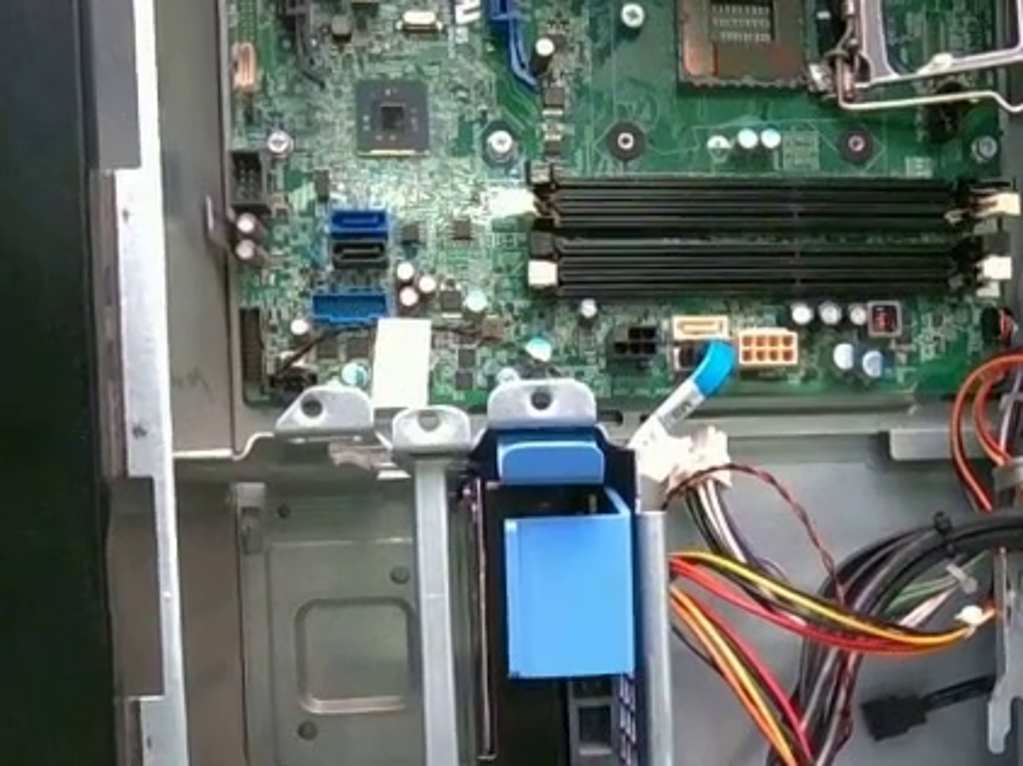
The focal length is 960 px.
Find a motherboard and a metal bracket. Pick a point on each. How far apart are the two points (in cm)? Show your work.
Motherboard: pixel (541, 136), depth ≈ 29.6 cm
Metal bracket: pixel (859, 64), depth ≈ 30.1 cm
Gap across the image ≈ 10.3 cm
Depth gap = 30.1 - 29.6 = 0.5 cm
Distance = √(gap across the image² + depth gap²) = √(10.3² + 0.5²) = 10.3 cm
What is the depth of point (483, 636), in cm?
15.9
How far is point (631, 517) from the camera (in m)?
0.16
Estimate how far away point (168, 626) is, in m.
0.14
